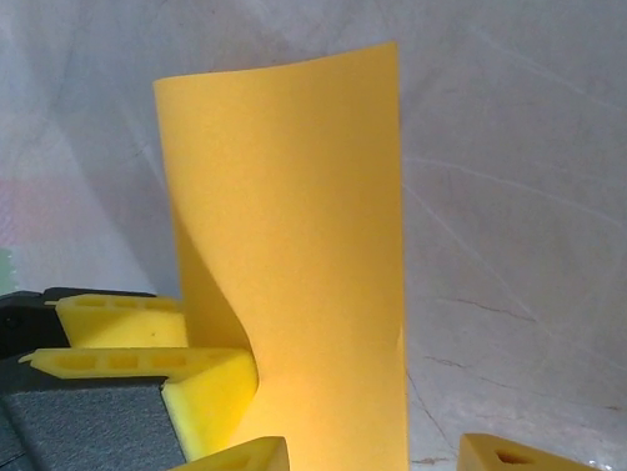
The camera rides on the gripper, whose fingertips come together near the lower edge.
Operator: Determine the lateral and vertical displacement of the end effector required to align it with the yellow sheet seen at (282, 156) in the gripper's frame. No need to be exact.
Robot: 3 cm left, then 4 cm up.
Operator: how much further forward from the gripper tips to the yellow sheet
No need to be exact.
Robot: 8 cm.
